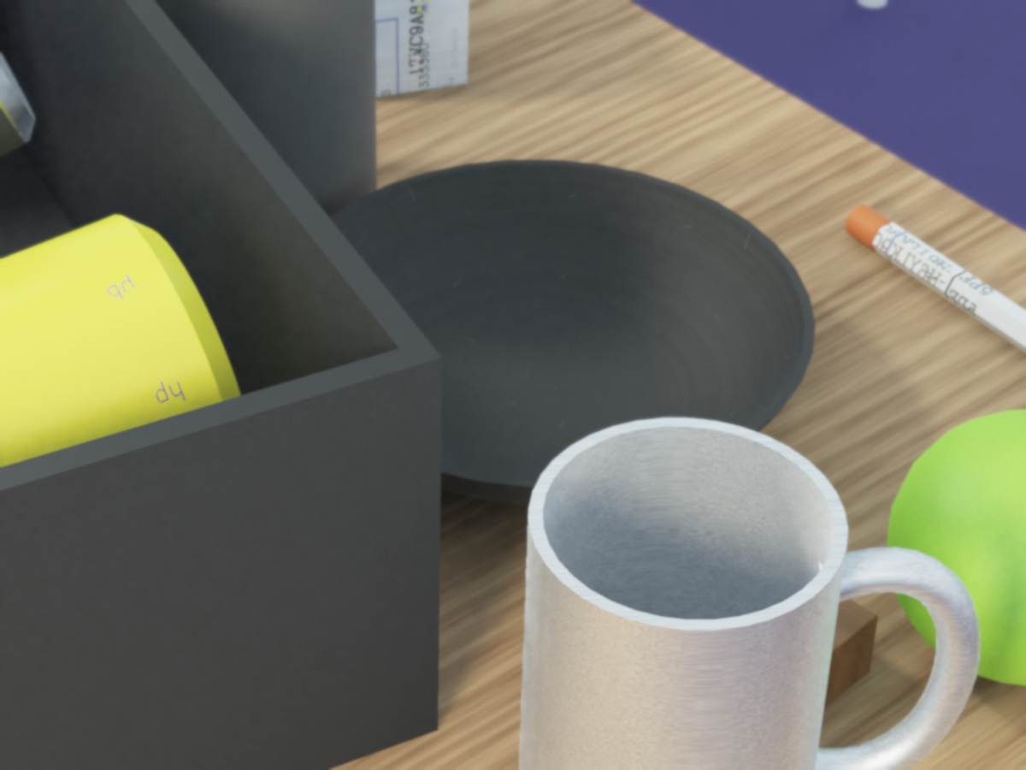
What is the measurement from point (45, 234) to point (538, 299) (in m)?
0.158

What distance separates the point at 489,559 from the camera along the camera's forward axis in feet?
2.350

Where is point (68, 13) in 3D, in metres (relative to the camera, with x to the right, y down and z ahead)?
(-0.129, -0.108, 0.763)

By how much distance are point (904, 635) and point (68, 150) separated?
0.298m

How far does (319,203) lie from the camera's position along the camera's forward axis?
792 millimetres

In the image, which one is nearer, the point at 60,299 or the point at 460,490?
the point at 60,299

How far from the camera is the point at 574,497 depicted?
592 millimetres

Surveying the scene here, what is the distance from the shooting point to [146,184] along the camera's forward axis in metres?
0.740

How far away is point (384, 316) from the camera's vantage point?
60.2 cm

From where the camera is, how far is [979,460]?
25.82 inches

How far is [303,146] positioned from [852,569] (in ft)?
0.863

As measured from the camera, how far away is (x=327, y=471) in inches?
23.39

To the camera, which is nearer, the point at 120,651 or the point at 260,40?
the point at 120,651

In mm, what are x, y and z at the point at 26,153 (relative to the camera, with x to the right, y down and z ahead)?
(-158, -75, 855)

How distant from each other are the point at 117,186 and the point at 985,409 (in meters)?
0.263

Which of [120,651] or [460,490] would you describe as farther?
[460,490]

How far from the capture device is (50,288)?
0.615m

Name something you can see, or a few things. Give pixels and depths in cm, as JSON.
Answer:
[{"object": "bowl", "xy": [580, 308], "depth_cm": 79.9}]
